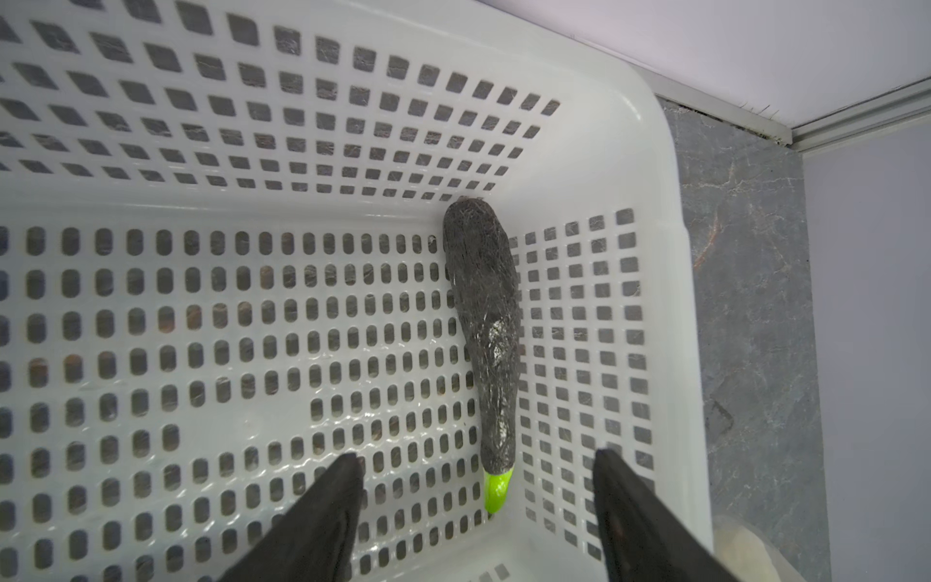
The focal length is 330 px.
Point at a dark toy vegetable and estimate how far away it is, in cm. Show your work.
Location: (486, 328)
Edge pixels: (469, 198), (513, 466)
Apparent size = sqrt((513 - 469)^2 + (466 - 198)^2) = 272 px
Physical size: about 14.3 cm
Distance = focal length * physical size / apparent size = 330 * 14.3 / 272 = 17.3 cm
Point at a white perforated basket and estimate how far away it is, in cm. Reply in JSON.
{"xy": [629, 126], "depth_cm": 13.4}
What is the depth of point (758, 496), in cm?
35.0
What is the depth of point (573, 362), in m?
0.165
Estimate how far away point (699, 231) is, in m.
0.327
